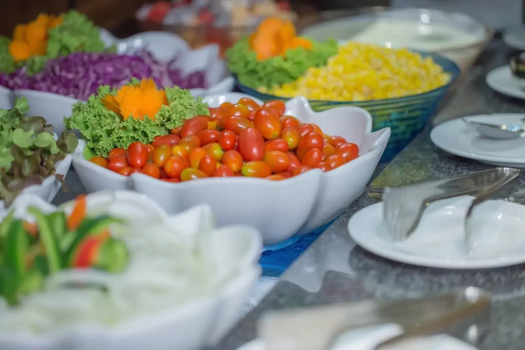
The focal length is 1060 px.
- Tell me the distance between the camera and the orange cherry tomato seen at (251, 145). Give it in metres. A rough figure will do. Reply in plain English.
- In camera coordinates, the orange cherry tomato seen at (251, 145) has a depth of 1.05 m.
- Tell me the distance between the camera and the bowl of corn seen at (374, 87). Give it in metres. A rough figure will do. Reply in plain English.
- In camera coordinates, the bowl of corn seen at (374, 87) has a depth of 1.34 m.
- Tell me the distance between the camera and the blue glass bowl seen at (391, 110). Give it in metres. A rough figure will do. Reply in plain English.
- In camera coordinates, the blue glass bowl seen at (391, 110) has a depth of 1.28 m.
- Tell me the distance between the camera and the pile of cherry tomatoes seen at (235, 146). Give it in metres. A rough figure will do. Reply in plain English.
- In camera coordinates, the pile of cherry tomatoes seen at (235, 146) has a depth of 1.08 m.
